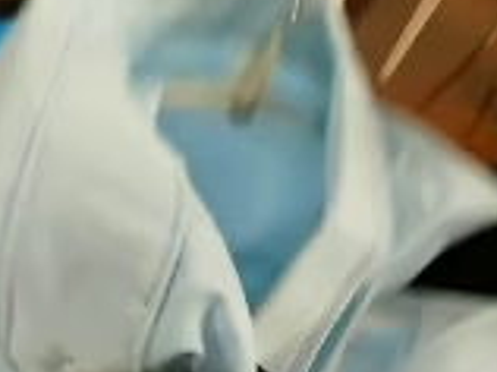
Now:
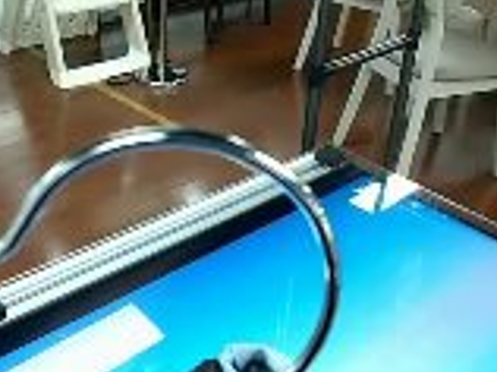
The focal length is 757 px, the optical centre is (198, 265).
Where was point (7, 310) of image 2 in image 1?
out of view
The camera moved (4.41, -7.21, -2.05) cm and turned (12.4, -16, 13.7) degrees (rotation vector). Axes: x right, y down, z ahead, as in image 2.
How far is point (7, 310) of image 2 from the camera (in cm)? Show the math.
Match in image 1: out of view, so can't triangulate
Depth by eye ~ 92.6 cm
